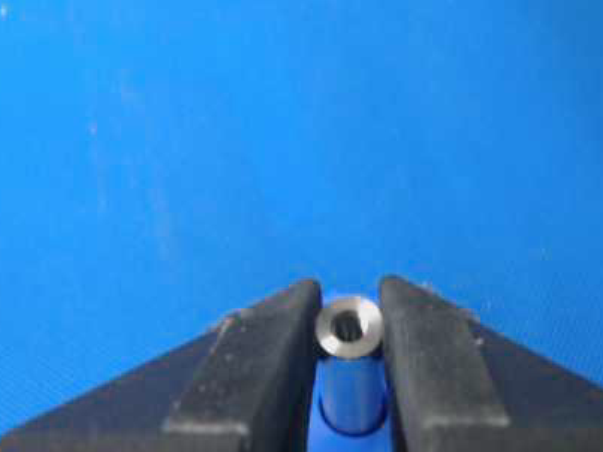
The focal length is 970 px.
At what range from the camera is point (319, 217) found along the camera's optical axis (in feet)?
0.859

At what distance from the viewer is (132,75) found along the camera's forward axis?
0.287 m

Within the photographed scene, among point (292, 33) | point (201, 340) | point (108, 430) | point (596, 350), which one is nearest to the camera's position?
point (108, 430)

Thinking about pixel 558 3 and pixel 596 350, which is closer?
pixel 596 350

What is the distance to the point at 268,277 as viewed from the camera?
0.824 feet

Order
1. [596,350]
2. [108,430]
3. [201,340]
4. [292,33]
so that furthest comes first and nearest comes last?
[292,33], [596,350], [201,340], [108,430]

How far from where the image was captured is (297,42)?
0.972 feet

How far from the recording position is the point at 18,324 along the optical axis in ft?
0.793

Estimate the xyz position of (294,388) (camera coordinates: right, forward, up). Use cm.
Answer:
(-0.1, 12.7, -2.1)

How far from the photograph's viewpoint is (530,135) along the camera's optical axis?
28.1cm

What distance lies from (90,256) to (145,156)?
0.113 ft

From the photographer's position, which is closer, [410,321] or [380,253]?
[410,321]

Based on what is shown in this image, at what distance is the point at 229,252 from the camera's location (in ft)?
0.836

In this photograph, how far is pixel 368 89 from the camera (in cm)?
28.8

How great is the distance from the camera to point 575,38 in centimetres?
30.3

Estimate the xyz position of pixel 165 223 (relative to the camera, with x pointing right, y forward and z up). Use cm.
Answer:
(-3.6, 25.9, 0.1)

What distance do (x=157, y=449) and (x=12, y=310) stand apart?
6.39 inches

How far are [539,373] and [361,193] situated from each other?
0.534ft

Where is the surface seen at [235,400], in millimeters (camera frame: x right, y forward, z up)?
(-7, 106, -19)

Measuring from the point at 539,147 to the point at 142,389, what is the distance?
19.5 centimetres

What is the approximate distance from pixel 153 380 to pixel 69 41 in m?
0.202

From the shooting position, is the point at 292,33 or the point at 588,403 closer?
the point at 588,403

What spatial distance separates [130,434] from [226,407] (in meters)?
0.012
